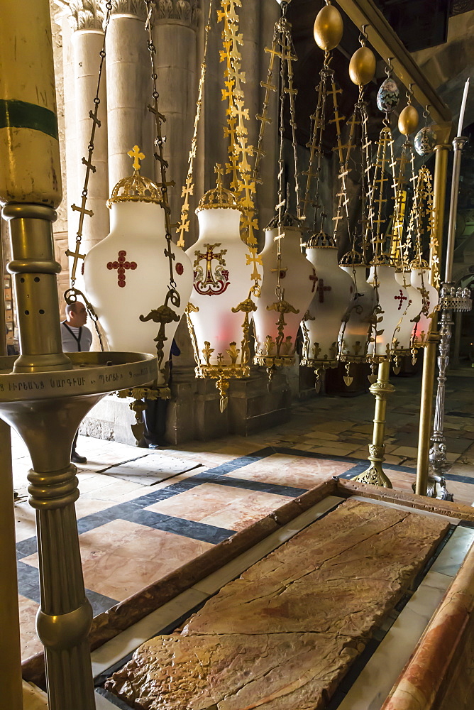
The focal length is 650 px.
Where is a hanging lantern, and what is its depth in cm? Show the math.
Location: (137, 271)
Endpoints: (130, 152), (158, 386)
Apparent size = √((158 − 130)² + (386 − 152)²) = 236 px
Actual size ≈ 55.5 cm
Distance from the camera = focal length × actual size ÷ apparent size = 650 × 55.5 ÷ 236 = 152.9 cm
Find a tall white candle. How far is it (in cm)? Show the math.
Location: (463, 108)
Endpoints: (458, 135), (467, 78)
Apparent size = √((467 − 458)² + (135 − 78)²) = 58 px
Actual size ≈ 35.9 cm
Distance from the camera = focal length × actual size ÷ apparent size = 650 × 35.9 ÷ 58 = 402.3 cm
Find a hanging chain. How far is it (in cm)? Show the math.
Location: (291, 95)
Endpoints: (285, 6), (298, 216)
Apparent size = √((298 − 285)² + (216 − 6)²) = 210 px
Actual size ≈ 64.7 cm
Distance from the camera = focal length × actual size ÷ apparent size = 650 × 64.7 ÷ 210 = 200.3 cm
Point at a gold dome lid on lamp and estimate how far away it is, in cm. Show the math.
Location: (135, 185)
Endpoints: (132, 201), (138, 146)
Apparent size = √((138 − 132)² + (201 − 146)²) = 55 px
Actual size ≈ 14.5 cm
Distance from the camera = focal length × actual size ÷ apparent size = 650 × 14.5 ÷ 55 = 171.4 cm
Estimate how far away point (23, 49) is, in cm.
107.4
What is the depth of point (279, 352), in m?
2.007
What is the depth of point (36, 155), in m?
1.082
